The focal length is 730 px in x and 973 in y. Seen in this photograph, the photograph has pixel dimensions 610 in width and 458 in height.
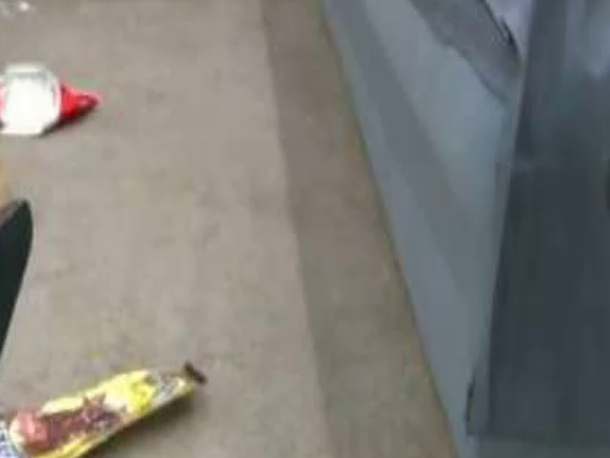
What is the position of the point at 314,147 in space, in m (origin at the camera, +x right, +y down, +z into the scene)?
(0.012, -0.089, 1.039)

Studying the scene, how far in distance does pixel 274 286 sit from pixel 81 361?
0.699 ft

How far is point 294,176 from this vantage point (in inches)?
38.39

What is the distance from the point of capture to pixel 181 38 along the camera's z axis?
133.3 centimetres

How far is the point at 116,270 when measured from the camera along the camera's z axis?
808mm

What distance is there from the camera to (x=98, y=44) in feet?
4.249

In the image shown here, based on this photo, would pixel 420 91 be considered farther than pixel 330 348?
No

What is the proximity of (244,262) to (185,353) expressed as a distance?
0.139 m

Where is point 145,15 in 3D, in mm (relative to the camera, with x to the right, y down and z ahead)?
(-323, -324, 1421)

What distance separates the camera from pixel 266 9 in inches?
57.14

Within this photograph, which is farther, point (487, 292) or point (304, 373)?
point (304, 373)

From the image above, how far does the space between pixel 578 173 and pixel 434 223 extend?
0.187 m

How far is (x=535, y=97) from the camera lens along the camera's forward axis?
1.387ft

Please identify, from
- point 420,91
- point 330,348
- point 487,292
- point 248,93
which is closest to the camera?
point 487,292

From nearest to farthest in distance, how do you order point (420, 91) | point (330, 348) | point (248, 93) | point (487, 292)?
point (487, 292) → point (420, 91) → point (330, 348) → point (248, 93)

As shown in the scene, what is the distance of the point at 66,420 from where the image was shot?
0.629 m

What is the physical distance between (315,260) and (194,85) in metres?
0.444

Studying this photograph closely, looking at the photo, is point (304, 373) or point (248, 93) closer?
point (304, 373)

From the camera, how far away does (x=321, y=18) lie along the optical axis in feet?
4.682

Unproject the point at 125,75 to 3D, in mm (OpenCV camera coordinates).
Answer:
(-306, -196, 1201)

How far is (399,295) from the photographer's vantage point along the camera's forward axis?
0.799 meters

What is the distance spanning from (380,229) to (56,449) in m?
0.433

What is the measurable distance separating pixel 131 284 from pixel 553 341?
472 millimetres
